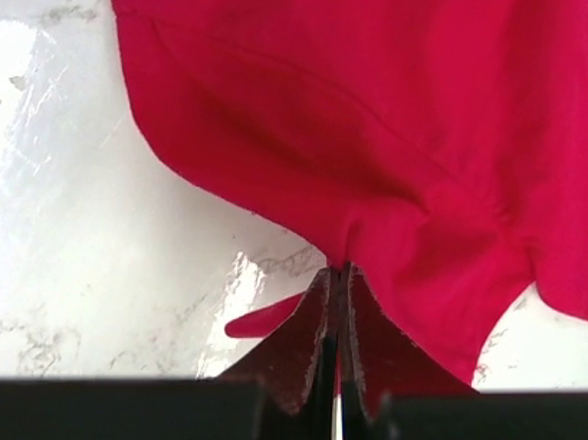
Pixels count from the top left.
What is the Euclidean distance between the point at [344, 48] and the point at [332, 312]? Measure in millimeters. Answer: My estimate is 126 mm.
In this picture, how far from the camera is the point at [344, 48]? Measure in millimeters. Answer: 205 mm, roughly.
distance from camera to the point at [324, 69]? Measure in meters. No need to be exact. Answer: That's 0.20 m.
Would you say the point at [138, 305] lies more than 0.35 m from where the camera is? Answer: Nope.
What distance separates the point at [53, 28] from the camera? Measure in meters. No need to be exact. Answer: 0.19 m or so.
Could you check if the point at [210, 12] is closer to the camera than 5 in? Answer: Nope.
